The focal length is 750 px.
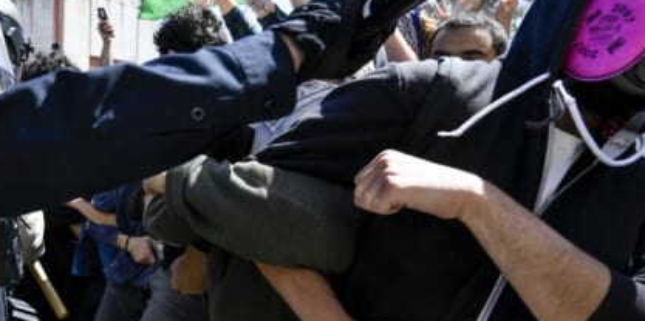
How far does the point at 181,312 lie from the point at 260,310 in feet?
4.58

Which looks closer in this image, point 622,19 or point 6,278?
point 622,19

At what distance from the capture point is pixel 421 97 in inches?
53.4

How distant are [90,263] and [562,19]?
315cm

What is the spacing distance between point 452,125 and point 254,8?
65.2 inches

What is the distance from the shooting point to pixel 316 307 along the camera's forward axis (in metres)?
1.35

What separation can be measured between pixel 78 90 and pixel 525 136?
76cm

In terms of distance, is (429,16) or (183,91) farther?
(429,16)

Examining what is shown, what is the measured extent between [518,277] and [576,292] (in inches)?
3.3

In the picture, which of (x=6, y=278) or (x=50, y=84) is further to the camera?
(x=6, y=278)

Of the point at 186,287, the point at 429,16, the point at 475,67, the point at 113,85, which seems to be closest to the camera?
the point at 113,85

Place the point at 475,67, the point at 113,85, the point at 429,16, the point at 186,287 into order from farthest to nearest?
the point at 429,16, the point at 186,287, the point at 475,67, the point at 113,85

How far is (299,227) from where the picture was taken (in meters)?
1.30

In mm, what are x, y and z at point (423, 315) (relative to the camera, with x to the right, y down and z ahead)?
(170, 266, 1292)

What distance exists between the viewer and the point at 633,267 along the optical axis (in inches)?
52.2

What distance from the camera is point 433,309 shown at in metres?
1.28

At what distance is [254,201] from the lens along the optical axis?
1273 millimetres

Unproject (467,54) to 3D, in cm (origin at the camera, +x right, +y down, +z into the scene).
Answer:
(53, -39, 289)

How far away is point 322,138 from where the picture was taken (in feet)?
4.45

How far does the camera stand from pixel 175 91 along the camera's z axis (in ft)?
3.79

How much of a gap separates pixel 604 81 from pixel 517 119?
0.18 m

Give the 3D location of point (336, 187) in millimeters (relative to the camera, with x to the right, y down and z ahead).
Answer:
(23, 49, 1353)

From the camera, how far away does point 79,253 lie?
390cm
